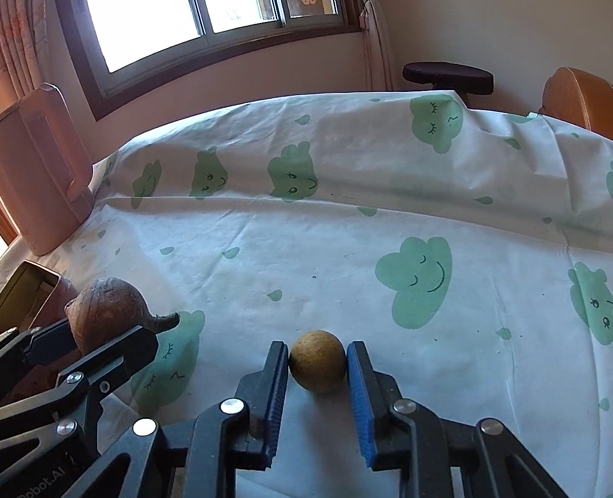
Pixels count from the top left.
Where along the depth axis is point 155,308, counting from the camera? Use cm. About 17.6 centimetres
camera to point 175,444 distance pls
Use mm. About 61 millimetres
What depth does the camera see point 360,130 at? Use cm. About 21.4 centimetres
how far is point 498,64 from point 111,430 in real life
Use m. About 2.464 metres
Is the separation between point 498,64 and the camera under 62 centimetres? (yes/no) No
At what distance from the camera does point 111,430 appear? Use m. About 0.114 metres
